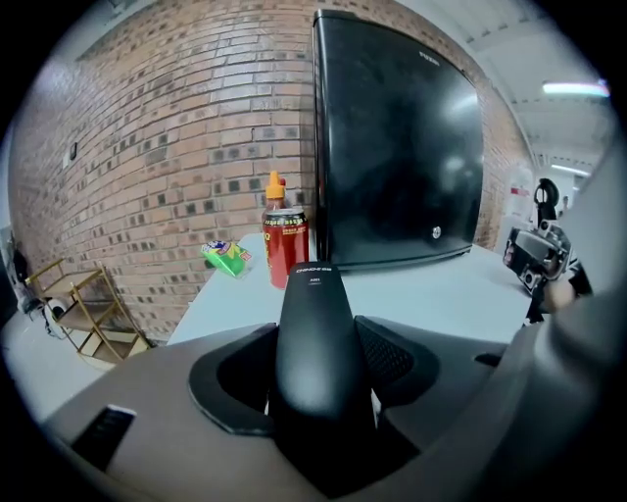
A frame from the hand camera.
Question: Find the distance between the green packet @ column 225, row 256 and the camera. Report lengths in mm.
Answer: about 257 millimetres

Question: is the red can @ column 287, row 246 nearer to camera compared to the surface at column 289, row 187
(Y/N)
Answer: Y

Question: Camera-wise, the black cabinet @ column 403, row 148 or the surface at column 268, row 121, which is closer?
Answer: the black cabinet @ column 403, row 148

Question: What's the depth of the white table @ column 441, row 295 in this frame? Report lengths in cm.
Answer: about 18.8 centimetres

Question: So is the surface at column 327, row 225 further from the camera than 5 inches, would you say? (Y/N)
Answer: Y

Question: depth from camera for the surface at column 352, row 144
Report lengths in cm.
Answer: about 16.9 centimetres

